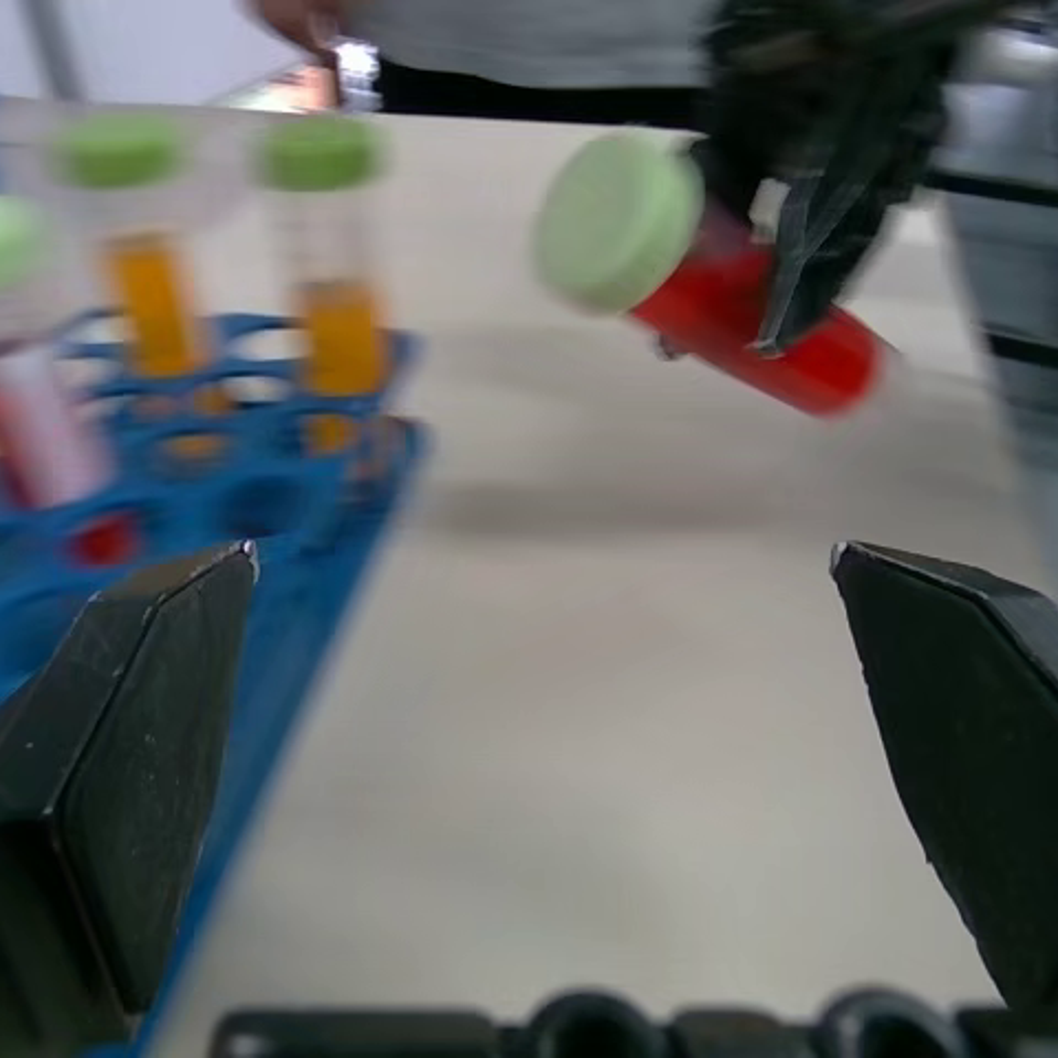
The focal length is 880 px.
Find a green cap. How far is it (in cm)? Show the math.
Pixel: (620, 214)
Edges: (574, 300), (659, 143)
Size in pixels = √((659 − 574)² + (300 − 143)²) = 179 px
Actual size ≈ 4.4 cm
Depth = focal length × actual size ÷ size in pixels = 880 × 4.4 ÷ 179 = 21.6 cm
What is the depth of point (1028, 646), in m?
0.07
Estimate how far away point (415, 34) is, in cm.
81.8
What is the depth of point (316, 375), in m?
0.28
